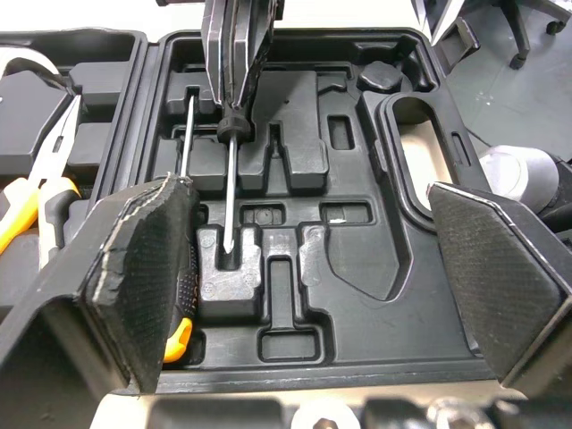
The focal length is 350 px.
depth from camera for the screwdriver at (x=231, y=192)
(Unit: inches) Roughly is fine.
About 7in
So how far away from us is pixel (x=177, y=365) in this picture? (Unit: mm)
About 141mm
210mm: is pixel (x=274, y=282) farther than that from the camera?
No
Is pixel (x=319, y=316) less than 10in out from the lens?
Yes
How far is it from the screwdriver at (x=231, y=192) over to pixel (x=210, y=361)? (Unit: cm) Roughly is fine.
About 8cm
